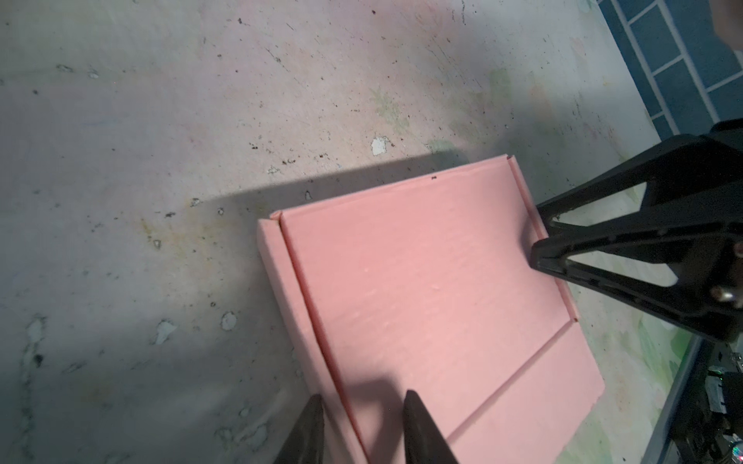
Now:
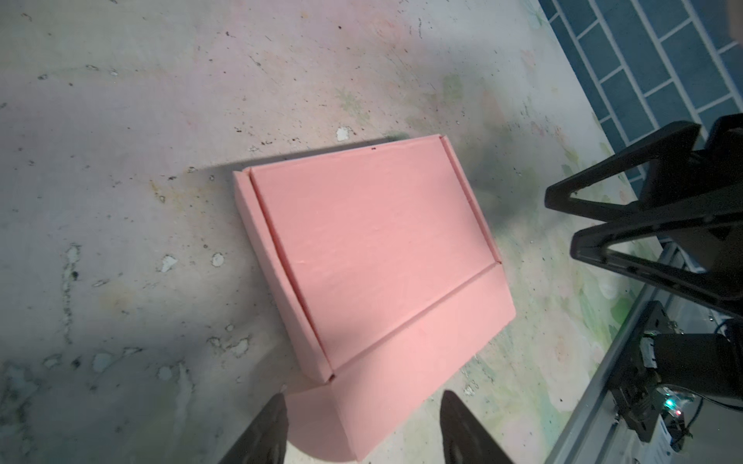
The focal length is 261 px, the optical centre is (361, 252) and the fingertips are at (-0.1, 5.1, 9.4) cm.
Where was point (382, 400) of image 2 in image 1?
out of view
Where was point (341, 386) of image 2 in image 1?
out of view
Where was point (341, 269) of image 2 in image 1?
[394, 349]
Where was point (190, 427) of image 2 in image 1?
out of view
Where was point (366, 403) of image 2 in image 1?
out of view
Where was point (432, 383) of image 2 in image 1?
out of view
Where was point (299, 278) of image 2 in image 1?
[341, 367]
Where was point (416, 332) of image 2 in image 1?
[486, 427]
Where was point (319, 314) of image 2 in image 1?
[366, 416]
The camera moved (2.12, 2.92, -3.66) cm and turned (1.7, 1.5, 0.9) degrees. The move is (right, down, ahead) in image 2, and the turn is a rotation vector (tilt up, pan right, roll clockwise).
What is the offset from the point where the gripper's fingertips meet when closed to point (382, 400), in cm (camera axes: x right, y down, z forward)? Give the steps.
Match in image 1: out of view, so can't triangulate
Estimated depth ~ 13.1 cm
Right of the camera ~ 1.1 cm
Down from the camera ~ 6.9 cm
From the fingertips = (right, down, depth) - fingertips = (1.1, 6.9, 13.1) - (-0.1, 5.1, 9.4) = (1.2, 1.8, 3.7) cm
Would the fingertips close on that exact spot? no
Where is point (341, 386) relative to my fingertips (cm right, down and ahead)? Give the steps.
Match in image 1: out of view, so can't triangulate
Estimated depth ~ 12.2 cm
Right of the camera ~ -0.9 cm
Down from the camera ~ 5.8 cm
From the fingertips = (right, down, depth) - fingertips = (-0.9, 5.8, 12.2) - (-0.1, 5.1, 9.4) = (-0.8, 0.7, 2.8) cm
Would the fingertips close on that exact spot? no
